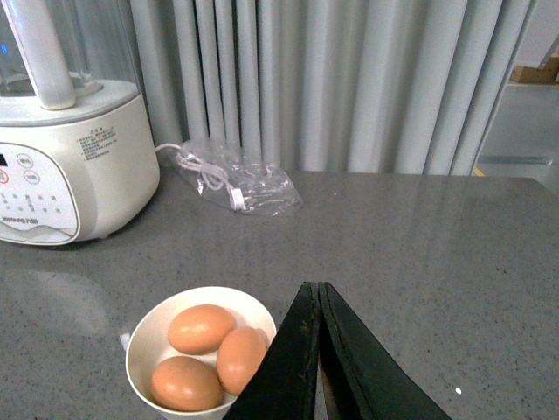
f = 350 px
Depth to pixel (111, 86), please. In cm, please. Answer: 47.8 centimetres
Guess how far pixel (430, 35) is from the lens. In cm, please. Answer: 53.0 centimetres
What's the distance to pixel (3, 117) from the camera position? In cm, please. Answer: 35.1 centimetres
